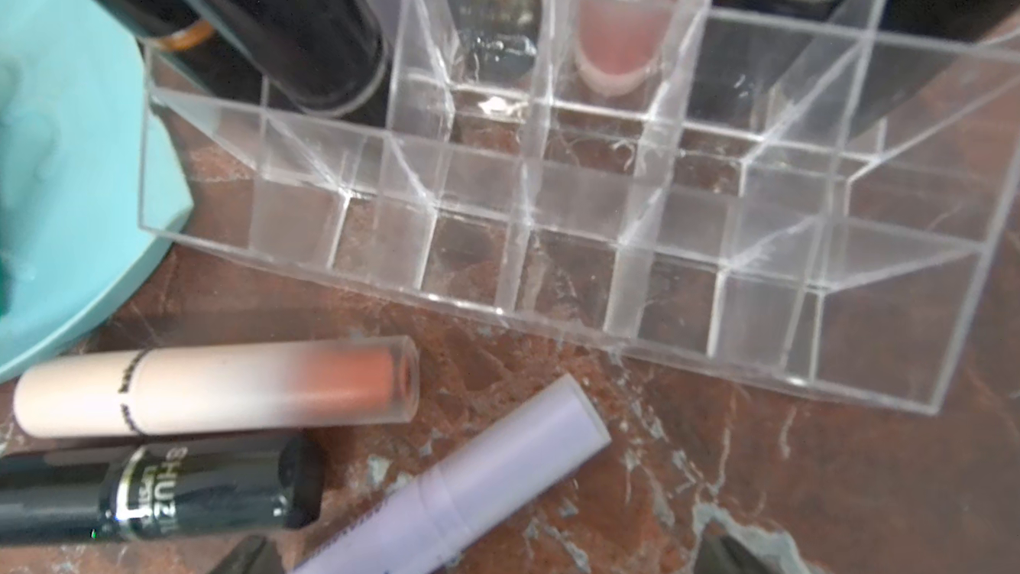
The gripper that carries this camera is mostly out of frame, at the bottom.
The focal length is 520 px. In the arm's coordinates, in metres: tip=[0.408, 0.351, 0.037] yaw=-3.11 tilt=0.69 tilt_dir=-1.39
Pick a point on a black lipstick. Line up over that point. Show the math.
Black lipstick: at (142, 495)
Where the gripper would land: (497, 534)
Gap right in the picture ≈ -0.075 m
Gap up in the picture ≈ 0.007 m
Picture right, in the arm's axes = (cos(yaw), sin(yaw)) = (cos(-3.11), sin(-3.11)) = (-1.000, -0.032)
Picture up, in the arm's axes = (-sin(yaw), cos(yaw)) = (0.032, -1.000)
Move = gap right * picture right + gap up * picture up = -0.075 * (-1.000, -0.032) + 0.007 * (0.032, -1.000) = (0.075, -0.005) m
Goal = tip + move = (0.408, 0.351) + (0.075, -0.005) = (0.483, 0.346) m
Distance to move = sqrt(0.075^2 + (-0.005)^2) = 0.075 m
Already lined up (within 0.02 m)? 0.075 >= 0.02, so no
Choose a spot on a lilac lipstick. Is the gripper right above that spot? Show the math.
Lilac lipstick: at (444, 509)
Where the gripper would land: (497, 534)
Gap right in the picture ≈ -0.011 m
Gap up in the picture ≈ 0.005 m
Picture right, in the arm's axes = (cos(yaw), sin(yaw)) = (cos(-3.11), sin(-3.11)) = (-1.000, -0.032)
Picture up, in the arm's axes = (-sin(yaw), cos(yaw)) = (0.032, -1.000)
Move = gap right * picture right + gap up * picture up = -0.011 * (-1.000, -0.032) + 0.005 * (0.032, -1.000) = (0.011, -0.005) m
Goal = tip + move = (0.408, 0.351) + (0.011, -0.005) = (0.419, 0.346) m
Distance to move = sqrt(0.011^2 + (-0.005)^2) = 0.012 m
Lined up (within 0.02 m)? 0.012 < 0.02, so yes
